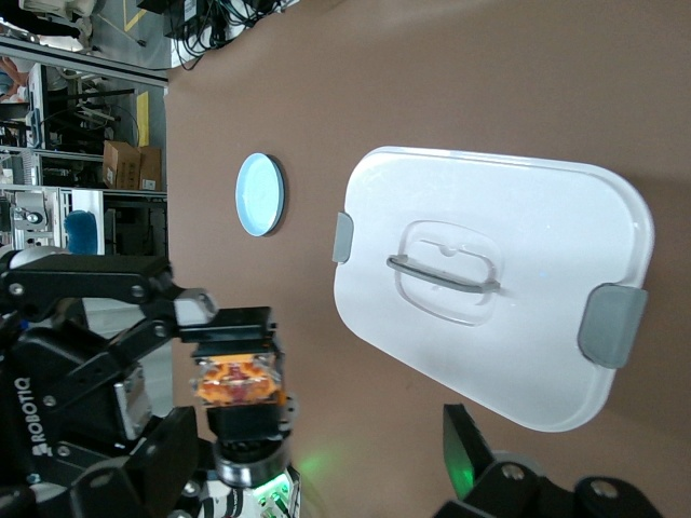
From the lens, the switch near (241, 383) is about 16.2 centimeters away.
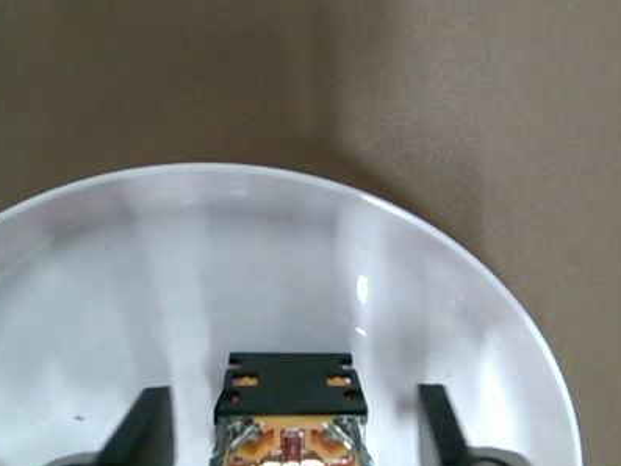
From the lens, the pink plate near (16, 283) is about 14.8 centimeters away.
